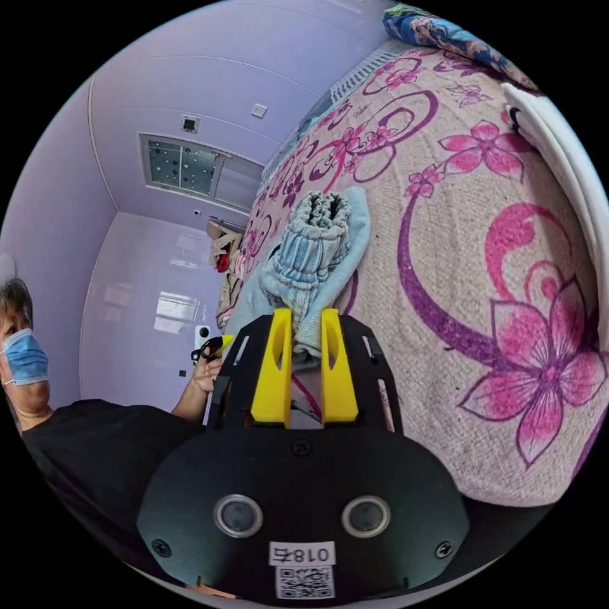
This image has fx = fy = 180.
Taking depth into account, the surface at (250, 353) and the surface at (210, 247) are 2906 millimetres apart.
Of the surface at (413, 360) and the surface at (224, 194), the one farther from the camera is the surface at (224, 194).
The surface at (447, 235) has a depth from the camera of 117 millimetres.
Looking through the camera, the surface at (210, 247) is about 2402 millimetres away.
